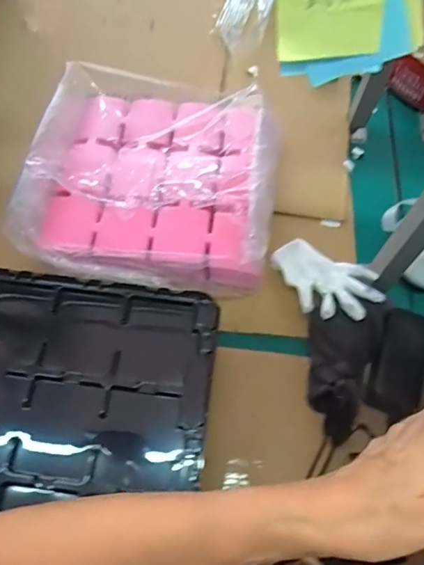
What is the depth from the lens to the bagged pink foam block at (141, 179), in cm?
69.0
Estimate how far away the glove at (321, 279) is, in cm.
64.4
